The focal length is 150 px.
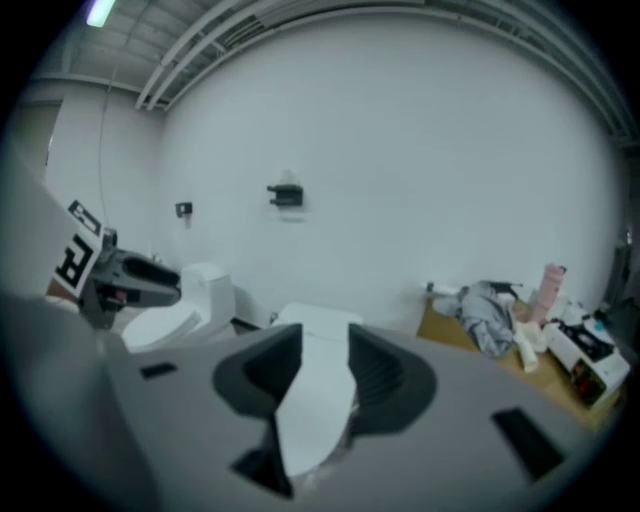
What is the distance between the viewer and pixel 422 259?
26.38 inches

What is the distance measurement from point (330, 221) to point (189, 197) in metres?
1.392

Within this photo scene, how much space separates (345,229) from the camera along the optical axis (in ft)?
2.476

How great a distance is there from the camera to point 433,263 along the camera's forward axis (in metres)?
0.656

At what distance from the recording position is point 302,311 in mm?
738

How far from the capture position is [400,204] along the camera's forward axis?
651 mm

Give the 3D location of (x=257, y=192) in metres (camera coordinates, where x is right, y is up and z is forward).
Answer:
(-0.416, 0.369, 0.858)

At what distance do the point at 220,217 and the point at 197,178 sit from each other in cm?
50.5

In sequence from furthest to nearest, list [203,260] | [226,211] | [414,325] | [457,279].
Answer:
[203,260] > [226,211] > [414,325] > [457,279]

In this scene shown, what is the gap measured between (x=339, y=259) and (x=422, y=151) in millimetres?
688

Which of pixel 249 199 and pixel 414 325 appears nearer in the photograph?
pixel 414 325

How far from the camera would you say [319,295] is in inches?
34.51

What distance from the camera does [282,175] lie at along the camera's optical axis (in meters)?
0.707

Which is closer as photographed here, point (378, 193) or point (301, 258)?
point (378, 193)

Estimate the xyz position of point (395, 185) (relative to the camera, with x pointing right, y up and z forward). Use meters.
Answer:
(0.338, 0.312, 0.638)

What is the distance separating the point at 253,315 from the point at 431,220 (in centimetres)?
136.0

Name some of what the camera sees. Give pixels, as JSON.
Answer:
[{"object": "toilet", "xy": [309, 399]}]

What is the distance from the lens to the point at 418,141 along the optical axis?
554 millimetres
